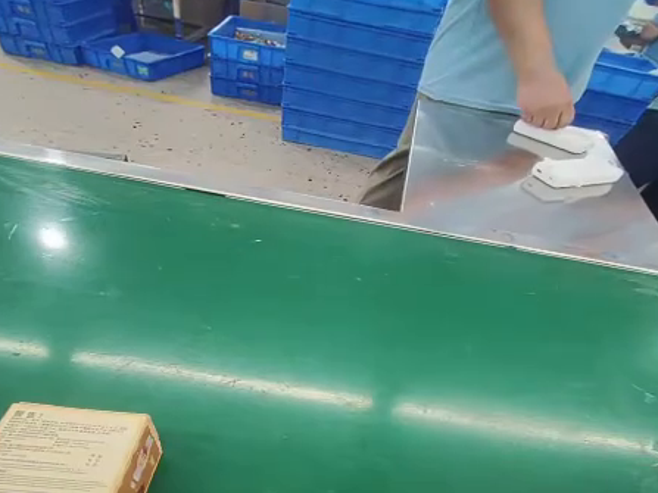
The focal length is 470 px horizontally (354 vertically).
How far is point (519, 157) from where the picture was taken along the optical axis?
3.518ft

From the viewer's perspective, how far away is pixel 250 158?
2.271m

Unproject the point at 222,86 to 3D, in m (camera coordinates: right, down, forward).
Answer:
(-0.541, -1.012, 2.853)

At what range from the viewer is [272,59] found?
280.1 centimetres

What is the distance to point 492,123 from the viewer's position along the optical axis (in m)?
1.123

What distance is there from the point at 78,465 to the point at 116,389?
0.132 metres

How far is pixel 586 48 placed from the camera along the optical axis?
103.8 cm

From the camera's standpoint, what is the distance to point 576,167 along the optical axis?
857 millimetres

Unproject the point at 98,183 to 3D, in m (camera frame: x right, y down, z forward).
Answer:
(-0.271, -0.087, 0.612)

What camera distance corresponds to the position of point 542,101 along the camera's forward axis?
0.955 metres

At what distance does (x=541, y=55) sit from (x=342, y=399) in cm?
87.5

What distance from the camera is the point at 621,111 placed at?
2151 mm

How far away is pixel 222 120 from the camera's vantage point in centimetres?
261.1

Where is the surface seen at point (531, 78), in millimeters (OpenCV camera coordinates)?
(350, -359, 945)
